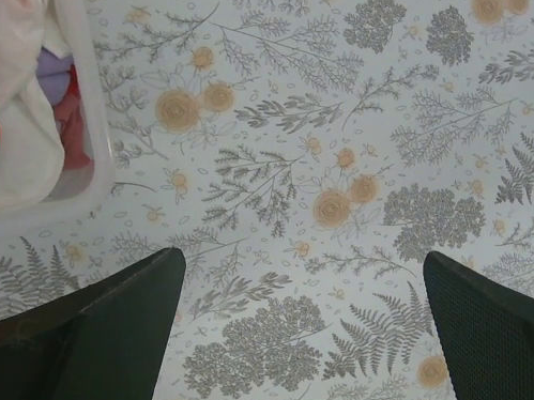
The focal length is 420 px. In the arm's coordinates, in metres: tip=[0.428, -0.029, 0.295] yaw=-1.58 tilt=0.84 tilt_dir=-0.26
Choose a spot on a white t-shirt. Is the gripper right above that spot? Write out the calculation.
White t-shirt: pixel (18, 126)
Going straight down, the gripper lands at: (227, 203)
Gap right in the picture ≈ -0.146 m
Gap up in the picture ≈ 0.059 m
Picture right, in the arm's axes = (cos(yaw), sin(yaw)) = (cos(-1.58), sin(-1.58)) = (-0.009, -1.000)
Picture up, in the arm's axes = (-sin(yaw), cos(yaw)) = (1.000, -0.009)
Move = gap right · picture right + gap up · picture up = -0.146 · (-0.009, -1.000) + 0.059 · (1.000, -0.009) = (0.060, 0.145) m
Target = tip + move = (0.428, -0.029) + (0.060, 0.145) = (0.488, 0.116) m
Length of the move = √(0.060² + 0.145²) = 0.157 m
Lined up (within 0.02 m)? 0.157 ≥ 0.02, so no
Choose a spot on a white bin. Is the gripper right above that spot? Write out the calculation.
White bin: pixel (90, 122)
Going straight down, the gripper lands at: (227, 203)
Gap right in the picture ≈ -0.103 m
Gap up in the picture ≈ 0.063 m
Picture right, in the arm's axes = (cos(yaw), sin(yaw)) = (cos(-1.58), sin(-1.58)) = (-0.009, -1.000)
Picture up, in the arm's axes = (-sin(yaw), cos(yaw)) = (1.000, -0.009)
Move = gap right · picture right + gap up · picture up = -0.103 · (-0.009, -1.000) + 0.063 · (1.000, -0.009) = (0.064, 0.102) m
Target = tip + move = (0.428, -0.029) + (0.064, 0.102) = (0.492, 0.073) m
Length of the move = √(0.064² + 0.102²) = 0.120 m
Lined up (within 0.02 m)? 0.120 ≥ 0.02, so no
